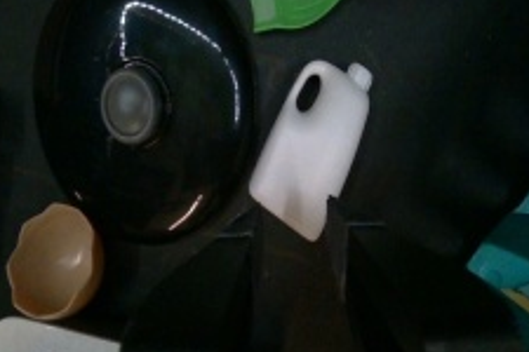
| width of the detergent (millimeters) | 40 |
